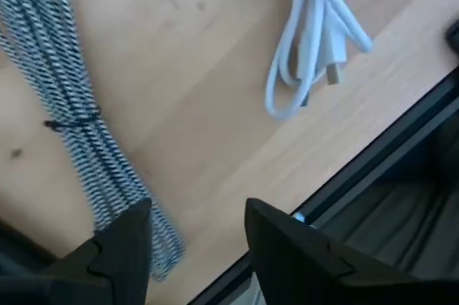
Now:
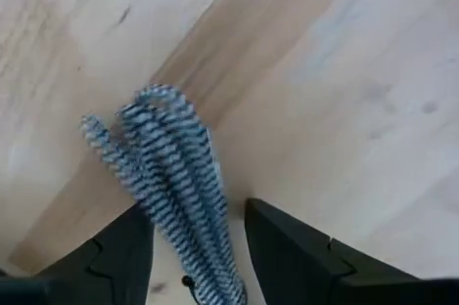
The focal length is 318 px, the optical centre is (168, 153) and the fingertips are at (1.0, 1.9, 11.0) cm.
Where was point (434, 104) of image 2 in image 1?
[204, 3]
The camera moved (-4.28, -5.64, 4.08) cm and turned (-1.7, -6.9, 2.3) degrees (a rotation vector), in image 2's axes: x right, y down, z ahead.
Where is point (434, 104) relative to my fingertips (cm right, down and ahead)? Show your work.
In image 1: (204, 3)
Lens distortion: small
Corrected for the turn = (204, 3) rotated by (1.7, 6.9, -2.3) degrees = (238, -14)
Shift in x = 238 - 434 = -196 px
Pixels from centre = 238 - 168 = 70 px
Depth = (focal length * move right - pixels from centre * move ahead) / shift = (318 * (-4.28) - 70 * 4.08) / (-196) = (-1361.04 - 285.6) / (-196) = -1646.64 / (-196) = 8.4 cm
Right of the camera = (x - centre x) * depth / focal length = (434 - 168) * 8.4 / 318 = 7.0 cm
Down from the camera = (y - centre y) * depth / focal length = (104 - 153) * 8.4 / 318 = -1.3 cm
From the fingertips = (right, down, depth) - fingertips = (7.0, -1.3, 8.4) - (1.0, 1.9, 11.0) = (6.0, -3.2, -2.6) cm
Between the fingers? no
